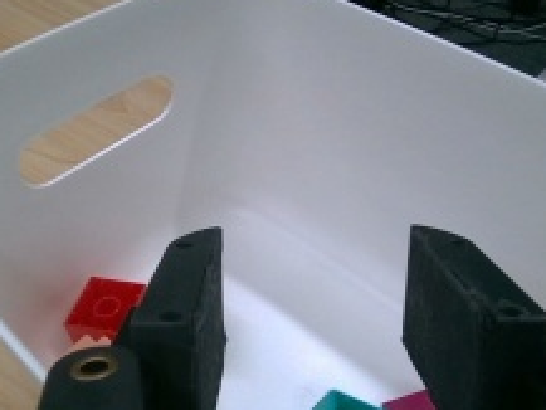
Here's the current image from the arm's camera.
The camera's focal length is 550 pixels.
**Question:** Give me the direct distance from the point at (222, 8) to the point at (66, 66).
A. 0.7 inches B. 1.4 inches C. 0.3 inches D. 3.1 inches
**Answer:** D

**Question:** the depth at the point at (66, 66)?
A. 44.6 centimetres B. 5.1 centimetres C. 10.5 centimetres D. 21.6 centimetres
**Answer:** D

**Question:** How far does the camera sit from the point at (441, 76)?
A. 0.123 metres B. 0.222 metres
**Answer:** B

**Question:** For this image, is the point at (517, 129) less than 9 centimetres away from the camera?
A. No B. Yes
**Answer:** A

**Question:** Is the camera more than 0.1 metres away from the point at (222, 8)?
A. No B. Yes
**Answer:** B

